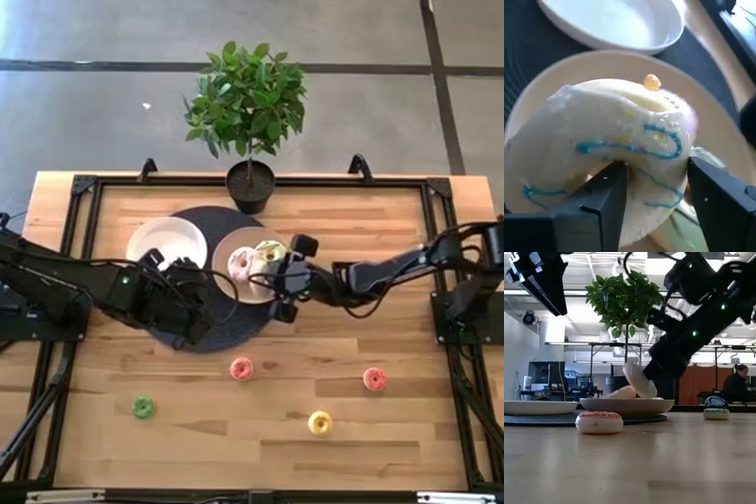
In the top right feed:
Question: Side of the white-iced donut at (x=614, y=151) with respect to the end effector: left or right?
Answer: Left

